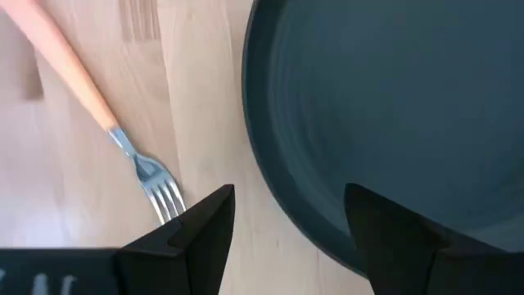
Input: For alignment with the handle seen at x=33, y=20, how should the TCP move across and up or down in its own frame, in centimeters?
Output: 16.0 to the left; 7.3 up
Input: Say the depth of the handle. [centimeters]
Output: 17.1
